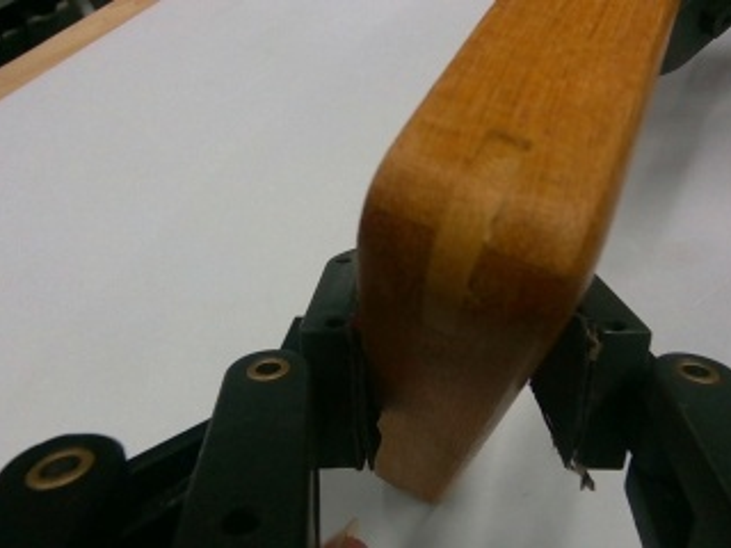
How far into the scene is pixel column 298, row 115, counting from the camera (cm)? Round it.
26 cm.
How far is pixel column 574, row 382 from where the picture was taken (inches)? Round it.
3 in.
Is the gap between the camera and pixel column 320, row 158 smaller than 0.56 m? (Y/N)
Y.
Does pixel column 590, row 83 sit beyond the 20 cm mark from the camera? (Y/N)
N.
